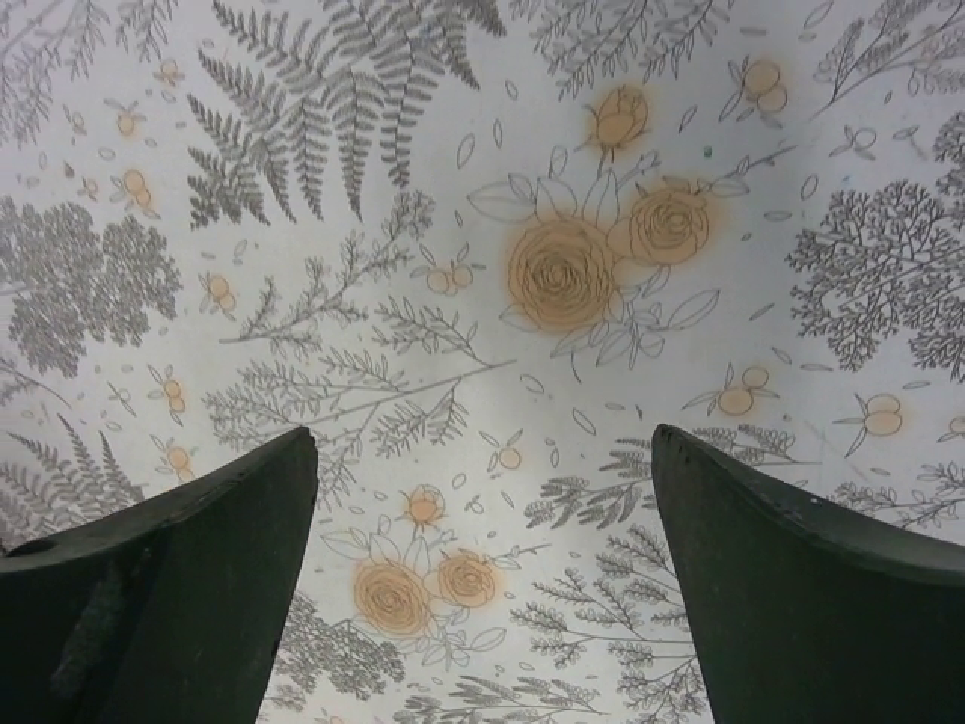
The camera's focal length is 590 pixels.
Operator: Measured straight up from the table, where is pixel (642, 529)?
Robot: 0.000 metres
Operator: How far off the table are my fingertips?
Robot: 0.085 metres
